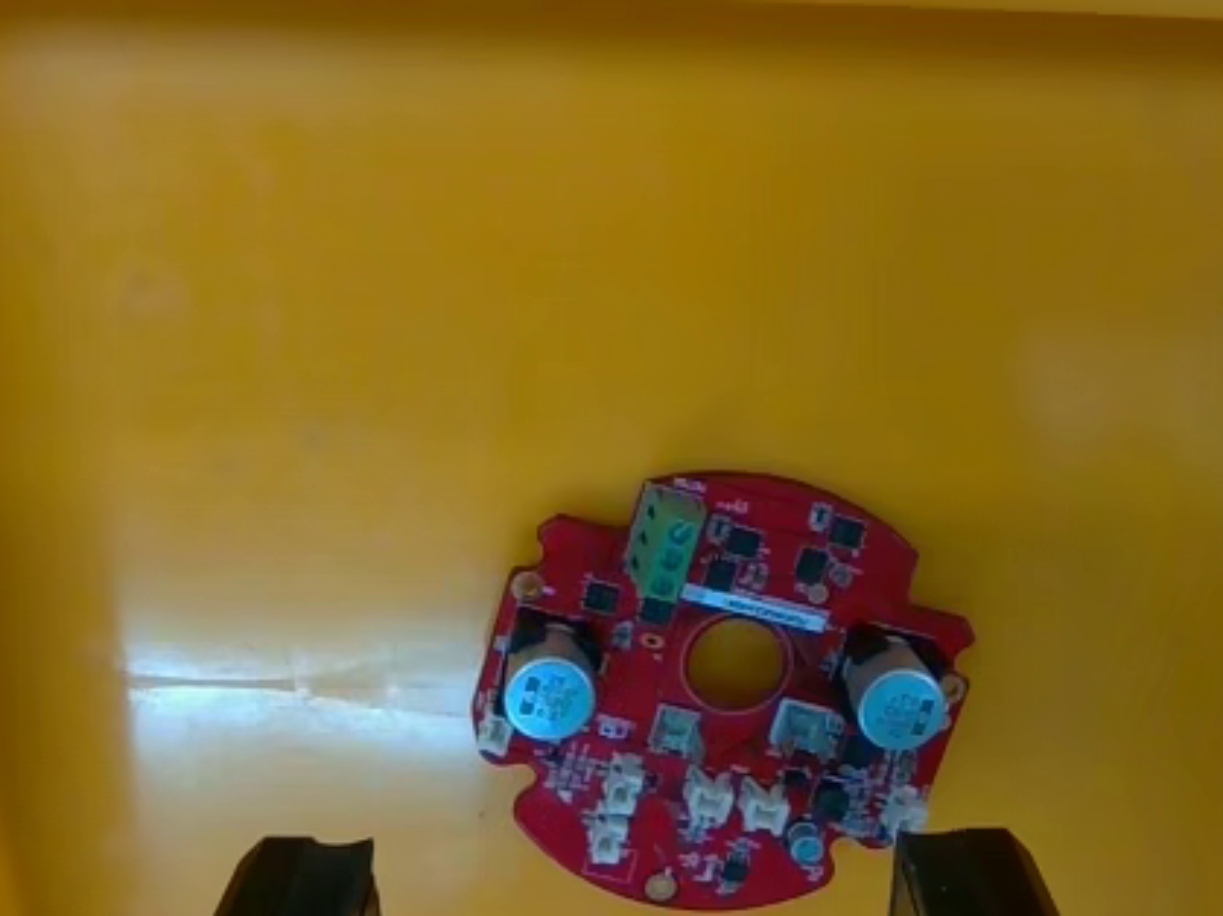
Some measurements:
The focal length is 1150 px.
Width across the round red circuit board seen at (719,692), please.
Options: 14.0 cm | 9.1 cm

9.1 cm

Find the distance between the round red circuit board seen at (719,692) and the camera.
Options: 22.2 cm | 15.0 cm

22.2 cm

